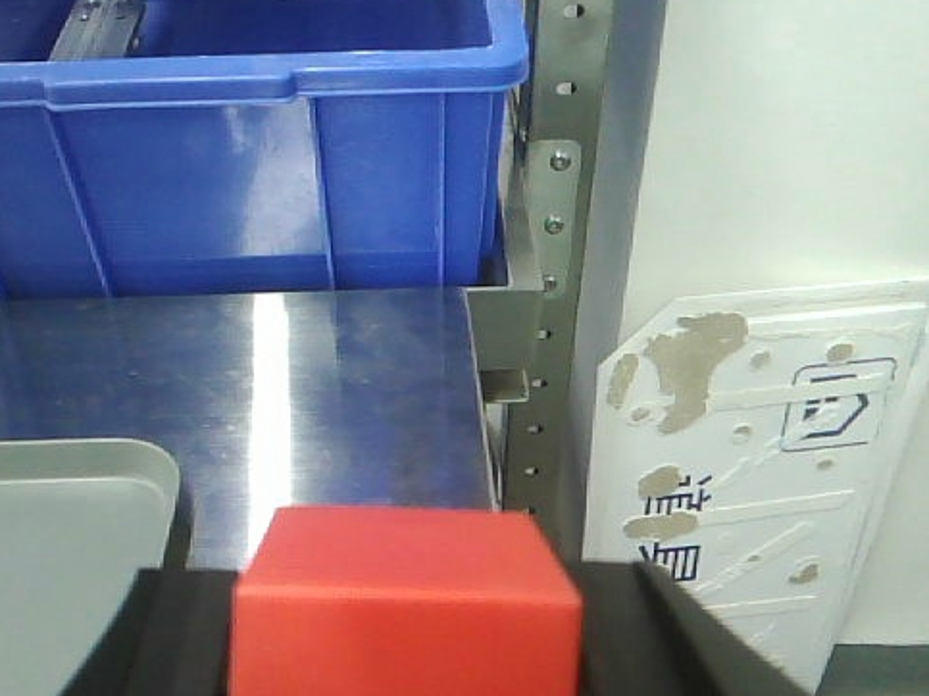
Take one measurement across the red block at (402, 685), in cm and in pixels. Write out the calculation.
Physical span ≈ 3.2 cm
Edges: (229, 685), (579, 685)
Span in the image = 579 − 229 = 350 px
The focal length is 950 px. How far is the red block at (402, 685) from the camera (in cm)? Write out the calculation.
Distance from the camera = focal length × physical span ÷ span in the image = 950 × 3.2 ÷ 350 = 8.7 cm
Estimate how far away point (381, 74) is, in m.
0.465
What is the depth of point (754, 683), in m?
0.082
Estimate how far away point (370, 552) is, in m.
0.095
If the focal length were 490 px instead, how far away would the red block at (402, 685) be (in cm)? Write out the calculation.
Distance from the camera = focal length × physical span ÷ span in the image = 490 × 3.2 ÷ 350 = 4.5 cm
